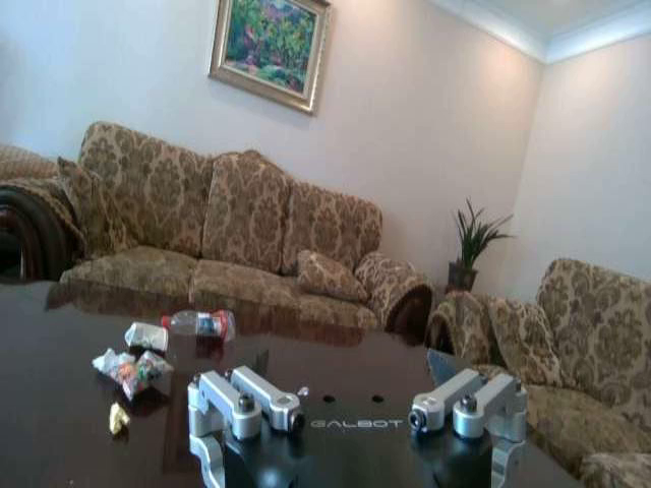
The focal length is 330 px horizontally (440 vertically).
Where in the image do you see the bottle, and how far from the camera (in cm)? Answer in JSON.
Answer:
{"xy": [199, 323], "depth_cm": 107.0}

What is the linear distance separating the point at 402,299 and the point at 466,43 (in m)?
2.140

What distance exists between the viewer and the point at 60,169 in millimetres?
1572

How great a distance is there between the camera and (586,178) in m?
2.869

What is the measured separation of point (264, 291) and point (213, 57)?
1483 millimetres

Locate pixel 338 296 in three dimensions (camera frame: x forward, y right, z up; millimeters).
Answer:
(2117, 56, -223)

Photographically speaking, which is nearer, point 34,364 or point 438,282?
point 34,364

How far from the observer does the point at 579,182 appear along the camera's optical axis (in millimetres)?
2920

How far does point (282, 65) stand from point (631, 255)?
288.8 centimetres

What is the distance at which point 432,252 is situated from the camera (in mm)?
3253

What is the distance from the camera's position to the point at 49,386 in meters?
0.712

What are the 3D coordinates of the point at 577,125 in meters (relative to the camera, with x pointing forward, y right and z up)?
(3.012, 2.269, 0.853)

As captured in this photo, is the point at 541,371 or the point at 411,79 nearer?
the point at 541,371

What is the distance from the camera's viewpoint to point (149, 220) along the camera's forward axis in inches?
84.12

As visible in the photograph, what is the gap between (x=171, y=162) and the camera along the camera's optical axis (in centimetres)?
221.3

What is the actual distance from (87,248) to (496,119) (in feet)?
11.369

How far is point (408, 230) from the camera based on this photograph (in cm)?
314.6

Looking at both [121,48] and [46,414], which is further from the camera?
[121,48]
